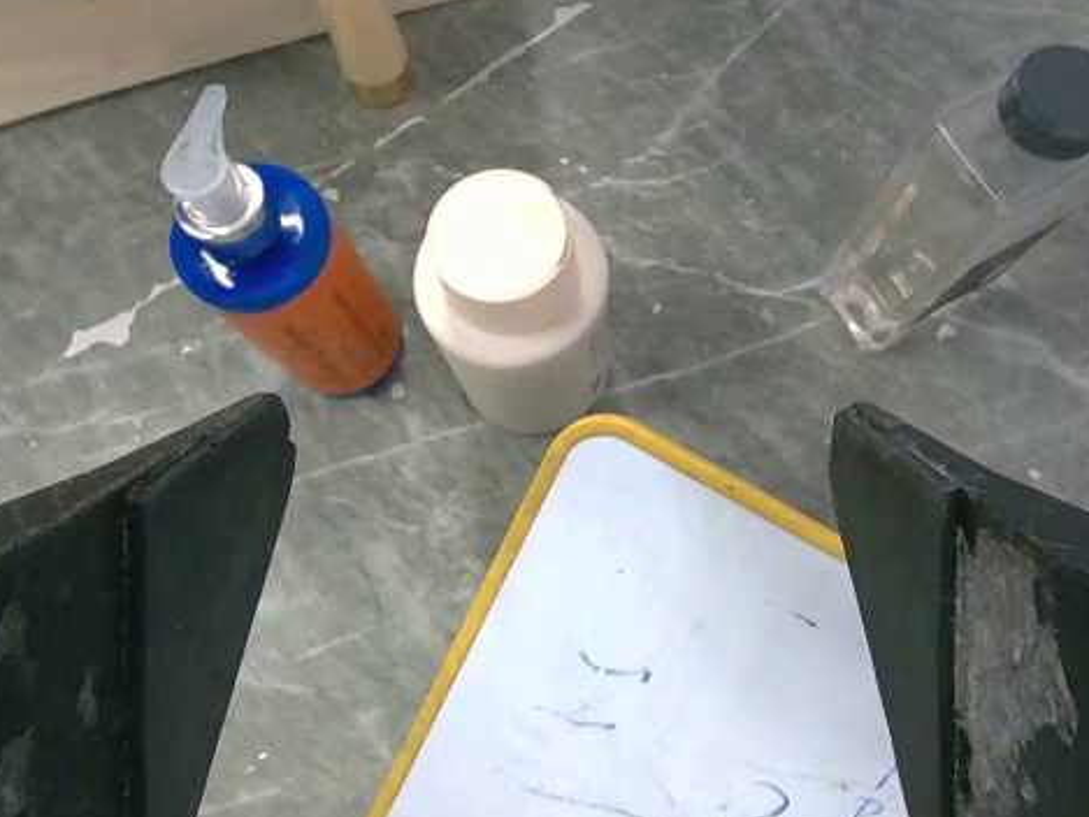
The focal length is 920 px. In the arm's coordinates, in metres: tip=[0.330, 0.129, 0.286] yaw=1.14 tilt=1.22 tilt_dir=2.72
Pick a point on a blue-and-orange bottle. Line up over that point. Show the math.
Blue-and-orange bottle: at (261, 249)
Going straight down, the gripper lands at: (593, 518)
Error right in the picture ~ -0.111 m
Error up in the picture ~ 0.086 m
Picture right, in the arm's axes = (cos(yaw), sin(yaw)) = (cos(1.14), sin(1.14)) = (0.418, 0.909)
Picture up, in the arm's axes = (-sin(yaw), cos(yaw)) = (-0.909, 0.418)
Move = error right * picture right + error up * picture up = -0.111 * (0.418, 0.909) + 0.086 * (-0.909, 0.418) = (-0.125, -0.065) m
Target = tip + move = (0.330, 0.129) + (-0.125, -0.065) = (0.205, 0.064) m
Distance to move = sqrt((-0.125)**2 + (-0.065)**2) = 0.141 m
Lined up before the move (within 0.02 m)? 0.141 >= 0.02, so no
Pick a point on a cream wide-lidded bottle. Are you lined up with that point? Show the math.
Cream wide-lidded bottle: at (509, 268)
Going straight down, the gripper lands at: (593, 518)
Error right in the picture ~ -0.027 m
Error up in the picture ~ 0.075 m
Picture right, in the arm's axes = (cos(yaw), sin(yaw)) = (cos(1.14), sin(1.14)) = (0.418, 0.909)
Picture up, in the arm's axes = (-sin(yaw), cos(yaw)) = (-0.909, 0.418)
Move = error right * picture right + error up * picture up = -0.027 * (0.418, 0.909) + 0.075 * (-0.909, 0.418) = (-0.079, 0.007) m
Target = tip + move = (0.330, 0.129) + (-0.079, 0.007) = (0.251, 0.136) m
Distance to move = sqrt((-0.079)**2 + 0.007**2) = 0.079 m
Lined up (within 0.02 m)? 0.079 >= 0.02, so no
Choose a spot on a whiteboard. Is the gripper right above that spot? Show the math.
Whiteboard: at (662, 702)
Going straight down, the gripper lands at: (593, 518)
Error right in the picture ~ 0.023 m
Error up in the picture ~ -0.057 m
Picture right, in the arm's axes = (cos(yaw), sin(yaw)) = (cos(1.14), sin(1.14)) = (0.418, 0.909)
Picture up, in the arm's axes = (-sin(yaw), cos(yaw)) = (-0.909, 0.418)
Move = error right * picture right + error up * picture up = 0.023 * (0.418, 0.909) + (-0.057) * (-0.909, 0.418) = (0.061, -0.003) m
Target = tip + move = (0.330, 0.129) + (0.061, -0.003) = (0.391, 0.126) m
Distance to move = sqrt(0.061**2 + (-0.003)**2) = 0.061 m
Lined up (within 0.02 m)? 0.061 >= 0.02, so no
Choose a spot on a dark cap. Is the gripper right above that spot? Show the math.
Dark cap: at (1059, 103)
Going straight down, the gripper lands at: (593, 518)
Error right in the picture ~ 0.145 m
Error up in the picture ~ 0.121 m
Picture right, in the arm's axes = (cos(yaw), sin(yaw)) = (cos(1.14), sin(1.14)) = (0.418, 0.909)
Picture up, in the arm's axes = (-sin(yaw), cos(yaw)) = (-0.909, 0.418)
Move = error right * picture right + error up * picture up = 0.145 * (0.418, 0.909) + 0.121 * (-0.909, 0.418) = (-0.049, 0.182) m
Target = tip + move = (0.330, 0.129) + (-0.049, 0.182) = (0.281, 0.311) m
Distance to move = sqrt((-0.049)**2 + 0.182**2) = 0.188 m
Lined up (within 0.02 m)? 0.188 >= 0.02, so no
